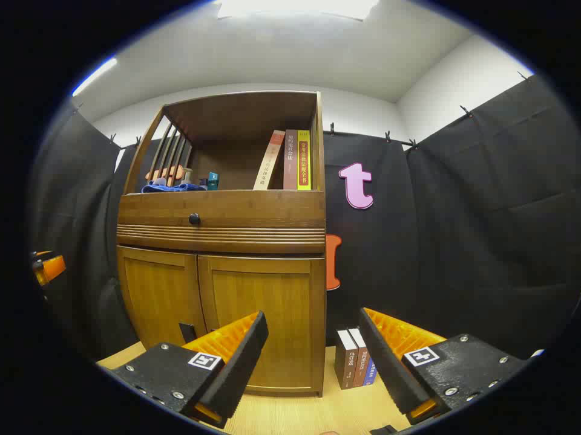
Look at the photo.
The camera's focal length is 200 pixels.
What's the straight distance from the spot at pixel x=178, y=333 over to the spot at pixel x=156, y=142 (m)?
Approximately 1.271 metres
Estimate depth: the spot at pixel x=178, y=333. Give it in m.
Approximately 0.351 metres
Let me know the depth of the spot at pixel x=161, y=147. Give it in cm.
Approximately 57.3 centimetres
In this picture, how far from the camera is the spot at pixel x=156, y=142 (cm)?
Approximately 98.6 centimetres
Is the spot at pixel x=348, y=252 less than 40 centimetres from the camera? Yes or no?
No
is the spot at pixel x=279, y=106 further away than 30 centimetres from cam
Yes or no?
Yes
